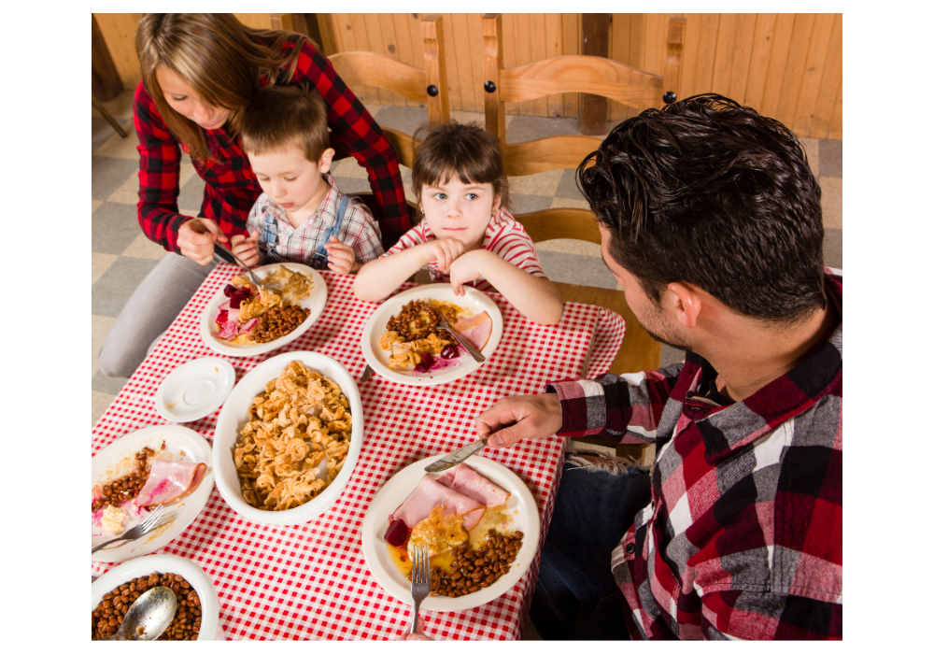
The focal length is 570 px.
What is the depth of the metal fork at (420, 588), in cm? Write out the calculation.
Edge pixels: (417, 544), (416, 632)
Actual span ≈ 14.9 cm
Span in the image = √((417 − 416)² + (632 − 544)²) = 88 px
Distance = focal length × actual span ÷ span in the image = 570 × 14.9 ÷ 88 = 96.5 cm
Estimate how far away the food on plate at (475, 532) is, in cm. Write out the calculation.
Edge pixels: (508, 491), (430, 594)
Actual span ≈ 23.8 cm
Span in the image = √((508 − 430)² + (594 − 491)²) = 129 px
Distance = focal length × actual span ÷ span in the image = 570 × 23.8 ÷ 129 = 105.2 cm
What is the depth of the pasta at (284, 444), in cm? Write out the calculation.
Edge pixels: (292, 361), (291, 508)
Actual span ≈ 31.0 cm
Span in the image = √((292 − 291)² + (508 − 361)²) = 147 px
Distance = focal length × actual span ÷ span in the image = 570 × 31.0 ÷ 147 = 120.2 cm
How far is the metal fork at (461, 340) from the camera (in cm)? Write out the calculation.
Edge pixels: (440, 321), (483, 362)
Actual span ≈ 14.2 cm
Span in the image = √((483 − 440)² + (362 − 321)²) = 59 px
Distance = focal length × actual span ÷ span in the image = 570 × 14.2 ÷ 59 = 137.2 cm
